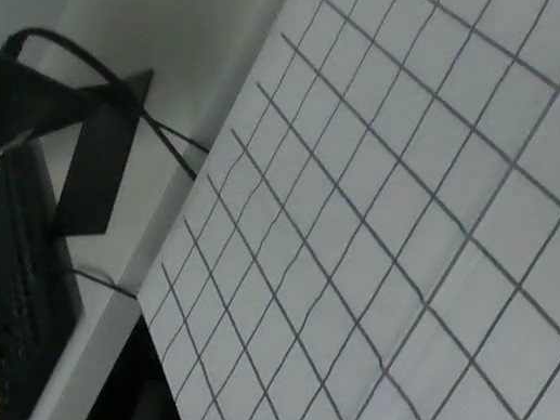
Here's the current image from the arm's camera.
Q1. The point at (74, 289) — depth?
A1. 33.9 in

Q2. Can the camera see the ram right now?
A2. no

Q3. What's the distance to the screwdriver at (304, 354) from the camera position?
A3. screwdriver not found

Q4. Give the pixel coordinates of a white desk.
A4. (106, 309)

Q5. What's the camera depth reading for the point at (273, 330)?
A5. 25.2 in

